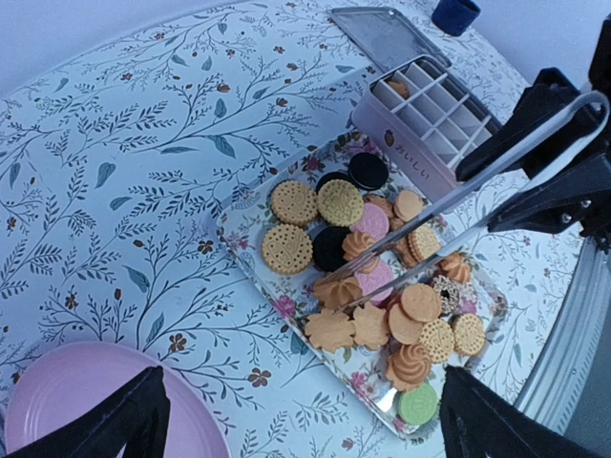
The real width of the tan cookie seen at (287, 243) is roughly 46 mm.
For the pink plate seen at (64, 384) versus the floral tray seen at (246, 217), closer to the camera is the pink plate.
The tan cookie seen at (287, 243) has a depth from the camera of 295 mm.
